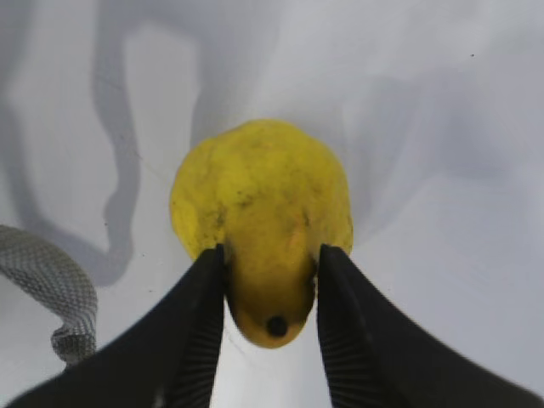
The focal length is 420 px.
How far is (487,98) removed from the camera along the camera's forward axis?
0.19 metres

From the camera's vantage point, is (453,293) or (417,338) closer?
(417,338)

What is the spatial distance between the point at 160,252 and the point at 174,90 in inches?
2.91

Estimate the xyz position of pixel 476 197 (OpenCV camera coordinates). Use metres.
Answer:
(0.095, 0.004, 0.198)

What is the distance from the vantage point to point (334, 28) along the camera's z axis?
0.613 feet

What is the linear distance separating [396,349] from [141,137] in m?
0.15

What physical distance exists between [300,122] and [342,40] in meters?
0.04

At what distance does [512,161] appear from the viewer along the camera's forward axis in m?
0.20

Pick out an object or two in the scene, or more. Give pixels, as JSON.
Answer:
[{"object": "pear", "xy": [263, 187]}]

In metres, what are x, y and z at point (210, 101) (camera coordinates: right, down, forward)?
(-0.028, -0.039, 0.187)

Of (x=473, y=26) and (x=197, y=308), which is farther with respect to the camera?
(x=473, y=26)

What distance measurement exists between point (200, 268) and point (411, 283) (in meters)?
0.13

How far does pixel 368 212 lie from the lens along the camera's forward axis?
0.20m

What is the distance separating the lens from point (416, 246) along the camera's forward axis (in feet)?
0.65

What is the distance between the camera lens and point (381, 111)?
0.19 m

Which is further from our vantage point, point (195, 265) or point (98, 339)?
point (98, 339)

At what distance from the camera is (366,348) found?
0.234 ft

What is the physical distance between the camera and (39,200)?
0.19 meters
